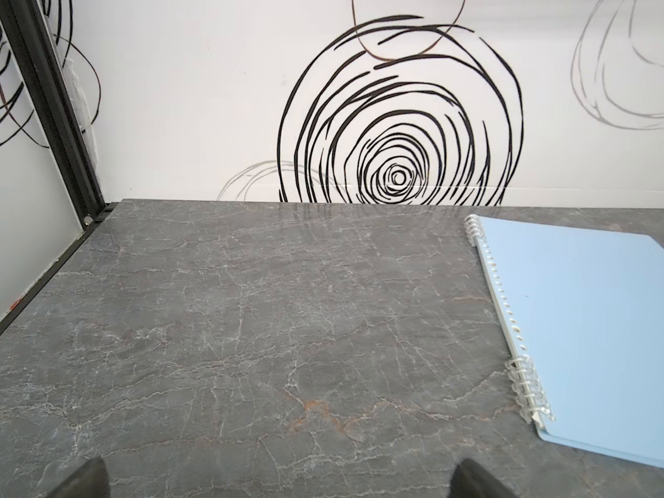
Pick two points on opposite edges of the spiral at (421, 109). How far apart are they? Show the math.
Physical size ≈ 29.1 cm
Edges: (285, 108), (522, 111)
Apparent size = √((522 − 285)² + (111 − 108)²) = 237 px
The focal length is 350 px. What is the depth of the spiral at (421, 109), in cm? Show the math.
Distance = focal length × physical size ÷ apparent size = 350 × 29.1 ÷ 237 = 43.0 cm
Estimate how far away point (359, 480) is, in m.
0.203
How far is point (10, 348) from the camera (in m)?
0.283
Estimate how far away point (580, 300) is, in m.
0.311
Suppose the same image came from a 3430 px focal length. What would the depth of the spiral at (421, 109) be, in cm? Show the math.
Distance = focal length × physical size ÷ apparent size = 3430 × 29.1 ÷ 237 = 421.2 cm
